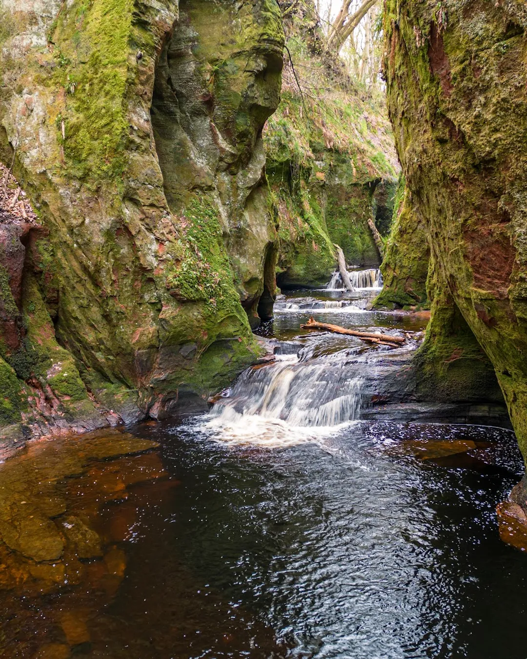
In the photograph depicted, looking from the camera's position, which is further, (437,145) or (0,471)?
(0,471)

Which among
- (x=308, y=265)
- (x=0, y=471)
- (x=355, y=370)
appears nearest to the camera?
(x=0, y=471)

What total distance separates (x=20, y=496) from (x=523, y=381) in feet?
16.5

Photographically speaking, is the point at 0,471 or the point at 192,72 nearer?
the point at 0,471

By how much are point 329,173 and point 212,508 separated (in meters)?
21.9

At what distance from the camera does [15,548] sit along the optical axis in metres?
3.89

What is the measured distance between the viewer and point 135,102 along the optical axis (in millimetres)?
7172

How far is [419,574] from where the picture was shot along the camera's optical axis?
143 inches

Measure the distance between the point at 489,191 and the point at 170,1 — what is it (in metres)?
6.54

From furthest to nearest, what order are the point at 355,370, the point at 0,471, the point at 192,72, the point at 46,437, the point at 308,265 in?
the point at 308,265 → the point at 192,72 → the point at 355,370 → the point at 46,437 → the point at 0,471

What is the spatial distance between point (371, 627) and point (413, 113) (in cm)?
469

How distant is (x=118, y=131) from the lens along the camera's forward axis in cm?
697

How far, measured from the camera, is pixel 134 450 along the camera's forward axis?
602 cm

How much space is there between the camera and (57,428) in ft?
21.4

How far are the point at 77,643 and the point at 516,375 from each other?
4.07 m

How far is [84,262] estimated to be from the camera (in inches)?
280

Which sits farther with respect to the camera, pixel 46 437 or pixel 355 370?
pixel 355 370

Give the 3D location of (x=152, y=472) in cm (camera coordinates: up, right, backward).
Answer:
(-165, -127, -537)

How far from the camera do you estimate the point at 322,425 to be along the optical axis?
6.93 meters

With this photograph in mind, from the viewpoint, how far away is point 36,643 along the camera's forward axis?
2969 mm

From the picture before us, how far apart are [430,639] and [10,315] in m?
6.16

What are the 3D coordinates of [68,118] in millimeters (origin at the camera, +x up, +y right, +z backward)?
(3239, -2999, -7152)

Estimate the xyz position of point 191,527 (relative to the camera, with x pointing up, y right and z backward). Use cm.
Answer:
(-182, -66, -429)
